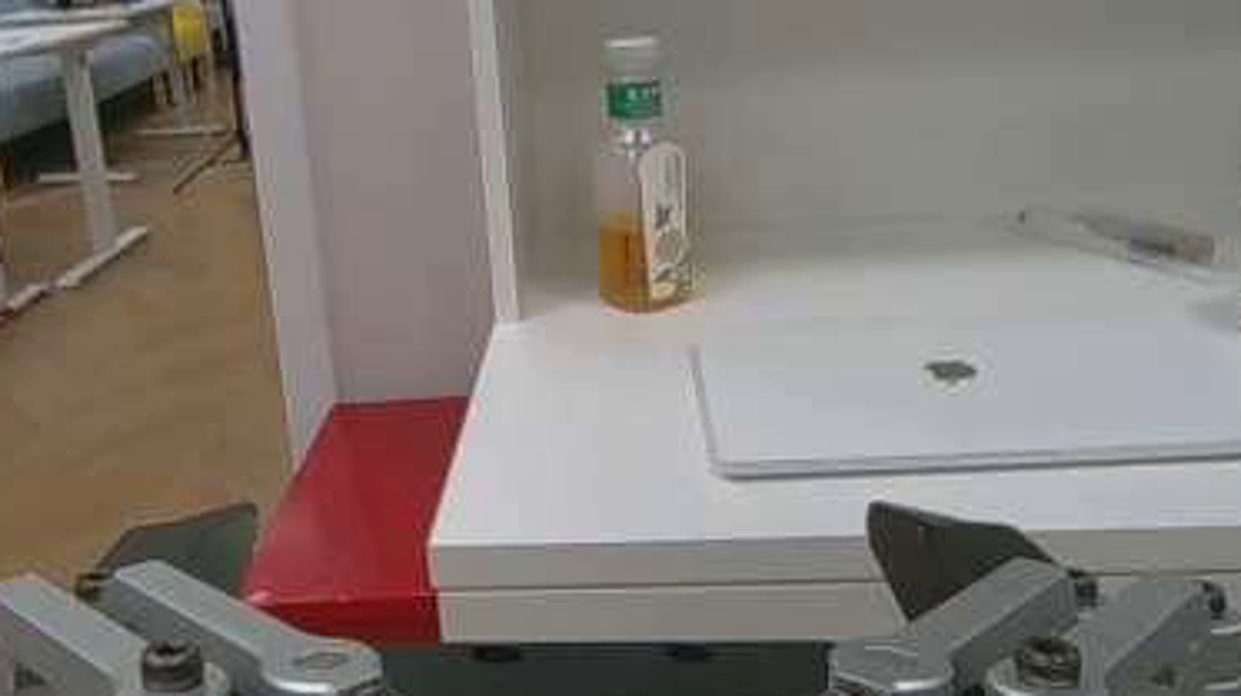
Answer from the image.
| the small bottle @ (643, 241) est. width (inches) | 2.5 |
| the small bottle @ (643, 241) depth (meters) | 0.948 |
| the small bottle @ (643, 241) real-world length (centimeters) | 19.8 |
